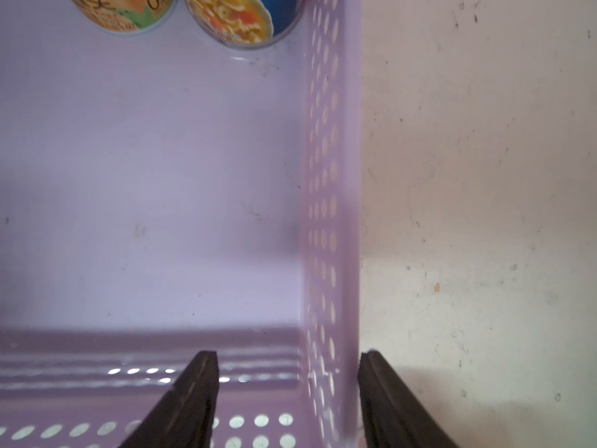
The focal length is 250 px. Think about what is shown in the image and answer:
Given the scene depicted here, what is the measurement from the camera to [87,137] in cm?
16.3

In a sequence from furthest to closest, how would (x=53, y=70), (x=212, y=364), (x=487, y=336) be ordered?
1. (x=487, y=336)
2. (x=53, y=70)
3. (x=212, y=364)

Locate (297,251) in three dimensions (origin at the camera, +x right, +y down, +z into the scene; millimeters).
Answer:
(-1, 18, 178)

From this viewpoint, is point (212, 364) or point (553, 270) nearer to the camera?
point (212, 364)

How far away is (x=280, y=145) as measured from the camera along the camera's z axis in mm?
178

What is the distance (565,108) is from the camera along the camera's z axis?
0.688 feet

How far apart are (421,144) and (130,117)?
210mm

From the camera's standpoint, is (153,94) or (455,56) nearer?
(153,94)

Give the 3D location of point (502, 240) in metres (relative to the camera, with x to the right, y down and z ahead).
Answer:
(0.160, 0.012, 0.200)

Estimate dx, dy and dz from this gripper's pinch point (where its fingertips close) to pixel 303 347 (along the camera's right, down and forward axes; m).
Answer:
(0.004, 0.029, 0.078)

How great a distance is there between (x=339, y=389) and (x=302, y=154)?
0.135 meters

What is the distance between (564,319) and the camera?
0.673ft

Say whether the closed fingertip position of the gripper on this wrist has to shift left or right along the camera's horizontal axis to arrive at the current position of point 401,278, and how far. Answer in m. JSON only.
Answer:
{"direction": "right", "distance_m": 0.078}

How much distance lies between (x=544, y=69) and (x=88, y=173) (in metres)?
0.354

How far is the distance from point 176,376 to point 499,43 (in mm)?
338

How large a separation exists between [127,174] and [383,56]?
201 millimetres

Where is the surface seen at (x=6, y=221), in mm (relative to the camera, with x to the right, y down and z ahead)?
(-188, -1, 157)

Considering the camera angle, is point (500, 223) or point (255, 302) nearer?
point (255, 302)

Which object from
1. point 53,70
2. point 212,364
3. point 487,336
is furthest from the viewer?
point 487,336

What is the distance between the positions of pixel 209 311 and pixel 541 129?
29.0cm

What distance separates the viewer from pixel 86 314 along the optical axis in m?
0.162

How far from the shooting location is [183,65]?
17.1cm

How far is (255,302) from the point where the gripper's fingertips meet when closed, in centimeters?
8.4

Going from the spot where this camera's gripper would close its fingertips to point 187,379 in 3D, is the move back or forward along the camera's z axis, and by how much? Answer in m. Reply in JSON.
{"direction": "back", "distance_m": 0.018}

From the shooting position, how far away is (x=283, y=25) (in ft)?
0.536

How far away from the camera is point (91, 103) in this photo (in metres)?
0.164

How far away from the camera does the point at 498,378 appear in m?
0.198
